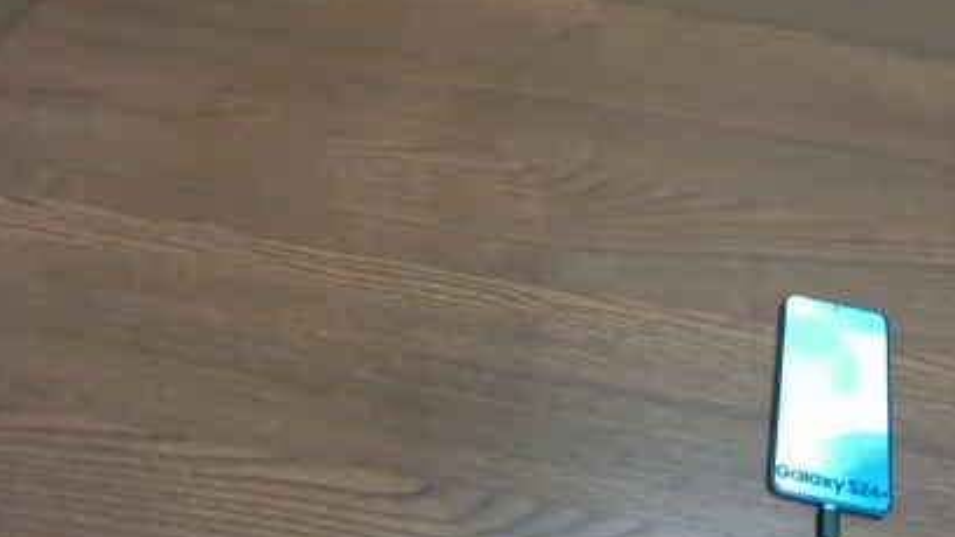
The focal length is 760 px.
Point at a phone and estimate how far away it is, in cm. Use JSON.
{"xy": [834, 435], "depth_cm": 48.5}
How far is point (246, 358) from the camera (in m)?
0.491
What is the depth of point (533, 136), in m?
0.627
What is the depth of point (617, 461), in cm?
47.2
